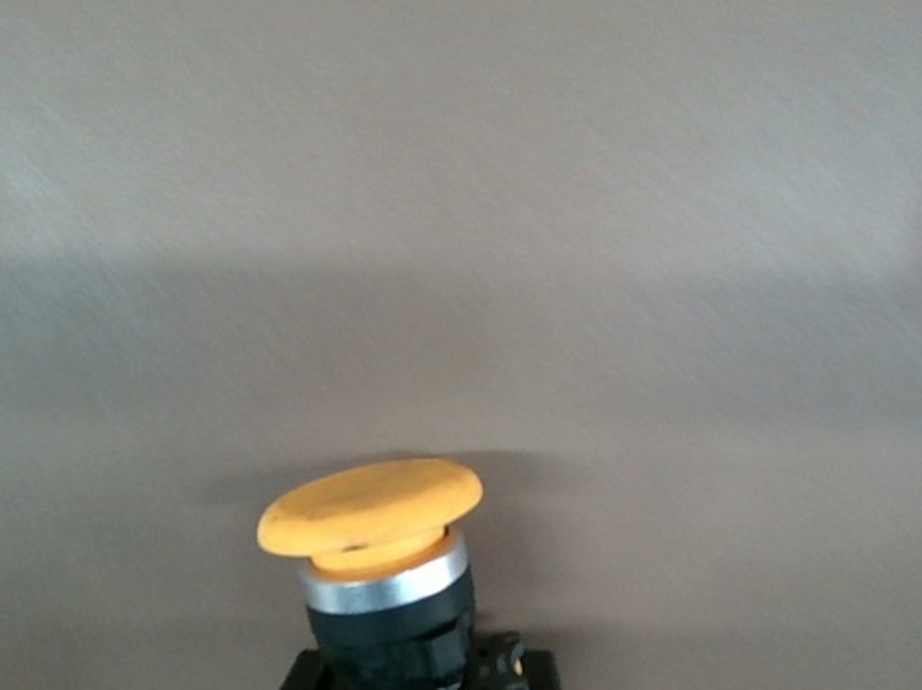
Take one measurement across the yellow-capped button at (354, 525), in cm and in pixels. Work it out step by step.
Physical span: about 3.6 cm
Opposite edges: (272, 553), (482, 483)
Apparent span = sqrt((482 - 272)^2 + (553 - 483)^2) = 221 px
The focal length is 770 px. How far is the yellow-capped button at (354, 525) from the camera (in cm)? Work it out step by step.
Depth = focal length * physical span / apparent span = 770 * 3.6 / 221 = 12.5 cm
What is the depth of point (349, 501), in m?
0.12
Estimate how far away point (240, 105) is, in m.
0.14
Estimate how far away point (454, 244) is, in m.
0.15
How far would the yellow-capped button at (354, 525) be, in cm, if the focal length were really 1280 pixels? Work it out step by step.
Depth = focal length * physical span / apparent span = 1280 * 3.6 / 221 = 20.9 cm
